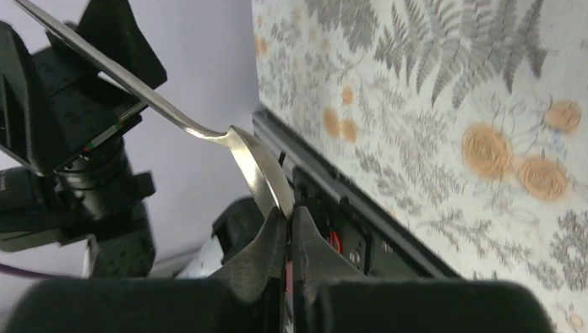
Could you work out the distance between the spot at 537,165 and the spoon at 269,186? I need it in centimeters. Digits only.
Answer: 17.6
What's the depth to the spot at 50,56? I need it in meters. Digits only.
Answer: 0.270
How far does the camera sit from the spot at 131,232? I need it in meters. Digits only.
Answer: 0.334
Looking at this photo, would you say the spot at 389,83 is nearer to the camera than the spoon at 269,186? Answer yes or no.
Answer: No
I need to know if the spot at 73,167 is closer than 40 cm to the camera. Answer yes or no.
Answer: Yes
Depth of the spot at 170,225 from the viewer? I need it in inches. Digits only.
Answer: 30.4
